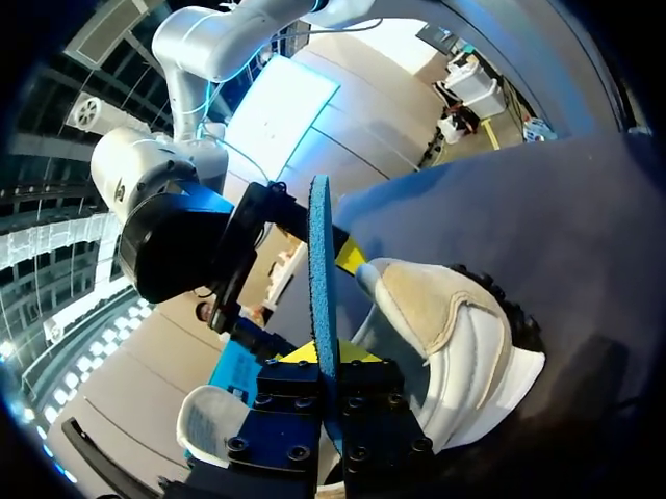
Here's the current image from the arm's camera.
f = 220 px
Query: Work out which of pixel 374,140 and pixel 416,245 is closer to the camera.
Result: The closer one is pixel 416,245.
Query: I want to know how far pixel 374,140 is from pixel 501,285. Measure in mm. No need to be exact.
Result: Approximately 2221 mm.
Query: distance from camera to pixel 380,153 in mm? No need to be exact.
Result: I'd estimate 2039 mm.
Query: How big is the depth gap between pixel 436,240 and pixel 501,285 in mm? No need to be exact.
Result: 110 mm behind.
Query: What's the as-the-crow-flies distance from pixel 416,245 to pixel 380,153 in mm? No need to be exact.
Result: They're about 2071 mm apart.
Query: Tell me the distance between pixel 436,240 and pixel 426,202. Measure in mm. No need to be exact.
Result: Somewhere around 95 mm.
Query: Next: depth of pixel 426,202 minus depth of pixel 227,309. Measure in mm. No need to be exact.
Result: Close to 147 mm.
